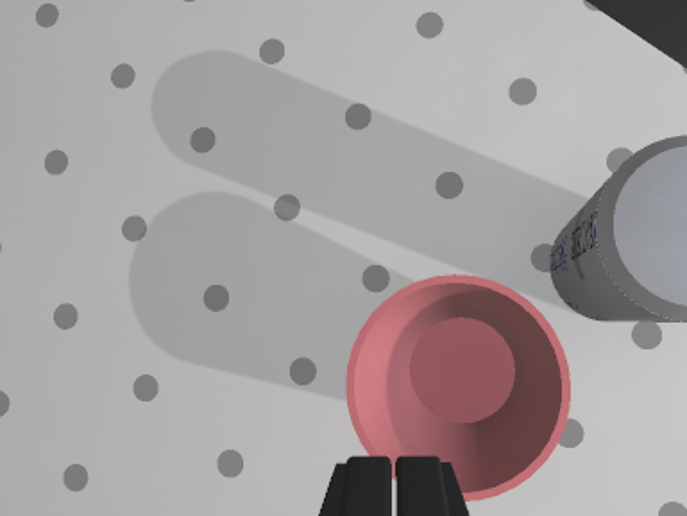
**Question:** Which one is more distant from the lens: the can at x=677, y=235 or the cup at x=460, y=382?
**Answer:** The cup.

**Question:** Which one is more distant from the lens: point x=623, y=176 or point x=265, y=149?
**Answer:** Point x=265, y=149.

**Question:** what is distance of point x=219, y=183 to the camera
Measure in meters. Roughly is fine.
**Answer:** 0.35 m.

**Question:** what depth is point x=589, y=97 at
Measure in meters. Roughly is fine.
**Answer:** 0.31 m.

**Question:** If I'm looking through this camera, how far away is point x=449, y=76? Measure in meters. Roughly is fine.
**Answer:** 0.33 m.

**Question:** What's the camera depth reading for point x=317, y=215? Measure in meters. Roughly is fine.
**Answer:** 0.34 m.

